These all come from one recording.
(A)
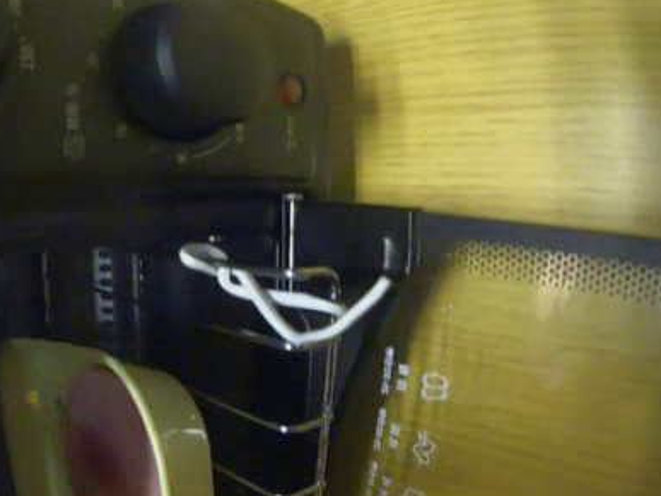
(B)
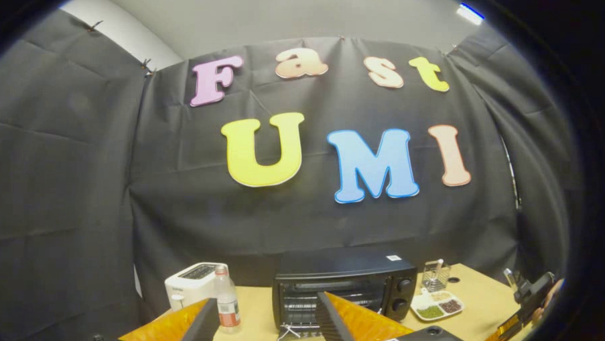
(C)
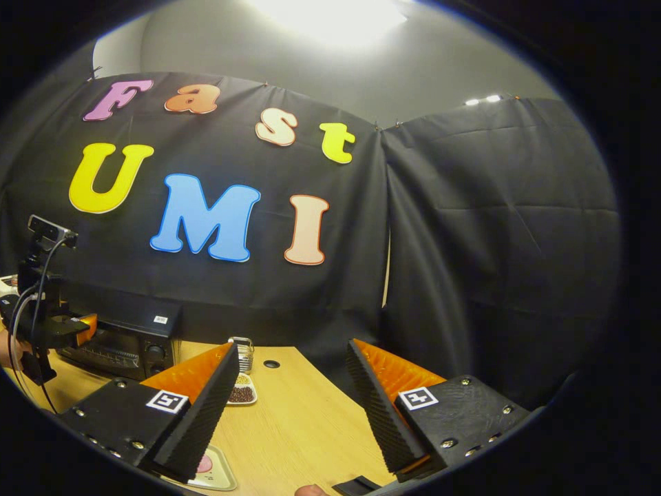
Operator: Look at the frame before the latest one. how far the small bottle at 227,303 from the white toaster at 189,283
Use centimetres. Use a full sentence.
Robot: The 3D distance between the small bottle at 227,303 and the white toaster at 189,283 comes to 12.1 centimetres.
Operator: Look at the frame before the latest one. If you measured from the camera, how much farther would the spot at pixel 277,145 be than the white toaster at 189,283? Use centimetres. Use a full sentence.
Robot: From the viewpoint, the spot at pixel 277,145 is farther than the white toaster at 189,283 by approximately 45.8 centimetres.
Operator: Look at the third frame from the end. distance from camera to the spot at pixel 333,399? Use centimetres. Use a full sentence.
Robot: The camera depth at the spot at pixel 333,399 is 13.9 centimetres.
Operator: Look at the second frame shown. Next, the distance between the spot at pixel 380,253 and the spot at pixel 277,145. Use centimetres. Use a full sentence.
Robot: A string stretched from the spot at pixel 380,253 to the spot at pixel 277,145 would measure 60.4 centimetres.
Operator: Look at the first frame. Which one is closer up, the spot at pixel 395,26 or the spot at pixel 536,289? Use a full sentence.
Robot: Checking the spot at pixel 395,26 against the spot at pixel 536,289, the one with less depth is the spot at pixel 536,289.
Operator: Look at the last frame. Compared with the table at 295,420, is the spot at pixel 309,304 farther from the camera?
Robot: yes
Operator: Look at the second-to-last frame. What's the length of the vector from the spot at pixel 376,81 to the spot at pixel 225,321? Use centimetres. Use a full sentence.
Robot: The estimated distance from the spot at pixel 225,321 to the spot at pixel 376,81 is 124.8 centimetres.
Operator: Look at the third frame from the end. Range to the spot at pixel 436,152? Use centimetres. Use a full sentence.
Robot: Along the camera's viewing axis, the spot at pixel 436,152 is 17.7 centimetres out.
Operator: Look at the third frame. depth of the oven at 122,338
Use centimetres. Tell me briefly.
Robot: The depth of the oven at 122,338 is 24.5 centimetres.
